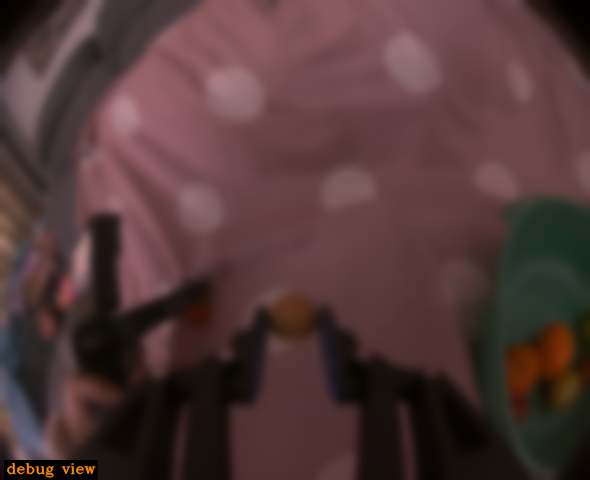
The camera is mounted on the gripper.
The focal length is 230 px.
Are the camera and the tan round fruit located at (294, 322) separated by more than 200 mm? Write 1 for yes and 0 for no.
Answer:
0
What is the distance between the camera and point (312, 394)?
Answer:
roughly 167 mm
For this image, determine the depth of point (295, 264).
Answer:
roughly 245 mm
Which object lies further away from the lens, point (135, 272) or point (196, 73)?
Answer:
point (135, 272)
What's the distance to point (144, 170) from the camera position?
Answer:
roughly 268 mm
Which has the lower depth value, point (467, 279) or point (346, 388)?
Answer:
point (346, 388)
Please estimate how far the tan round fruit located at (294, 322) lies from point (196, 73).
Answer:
roughly 277 mm
